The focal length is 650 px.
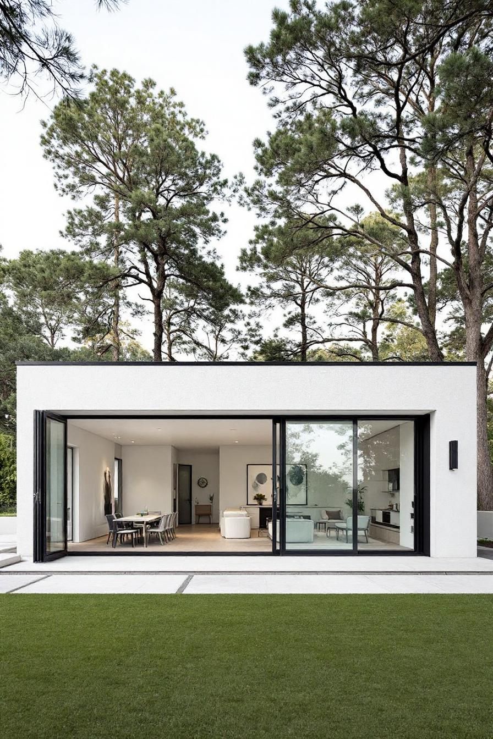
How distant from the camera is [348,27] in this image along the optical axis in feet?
48.6

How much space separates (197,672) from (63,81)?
4590 mm

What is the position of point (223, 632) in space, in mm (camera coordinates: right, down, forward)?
(-225, 2591, 6453)

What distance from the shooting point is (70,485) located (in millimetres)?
15031

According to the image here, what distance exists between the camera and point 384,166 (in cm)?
1711

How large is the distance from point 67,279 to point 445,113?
1289cm

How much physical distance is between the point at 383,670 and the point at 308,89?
14.8m

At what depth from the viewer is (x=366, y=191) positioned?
1791 centimetres

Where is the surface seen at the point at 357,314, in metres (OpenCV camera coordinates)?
(3.86, -1.91, 22.78)

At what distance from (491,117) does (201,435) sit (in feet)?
32.3

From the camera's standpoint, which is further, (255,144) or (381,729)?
(255,144)

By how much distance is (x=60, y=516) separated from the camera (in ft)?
39.6

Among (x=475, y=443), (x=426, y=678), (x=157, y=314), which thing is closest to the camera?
(x=426, y=678)

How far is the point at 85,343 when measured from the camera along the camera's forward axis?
26.2 m

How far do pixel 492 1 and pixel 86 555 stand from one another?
1102 cm

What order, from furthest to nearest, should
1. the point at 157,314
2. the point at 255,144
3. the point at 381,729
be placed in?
the point at 157,314, the point at 255,144, the point at 381,729

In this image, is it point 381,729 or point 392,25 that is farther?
point 392,25

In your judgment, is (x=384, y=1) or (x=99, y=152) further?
(x=99, y=152)

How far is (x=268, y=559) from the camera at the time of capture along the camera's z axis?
1170 cm

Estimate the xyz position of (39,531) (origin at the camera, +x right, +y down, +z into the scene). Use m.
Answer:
(-3.49, 2.74, 11.03)

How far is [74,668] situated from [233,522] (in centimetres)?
1097

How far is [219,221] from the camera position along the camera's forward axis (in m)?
21.3

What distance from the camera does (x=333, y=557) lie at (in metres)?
12.1
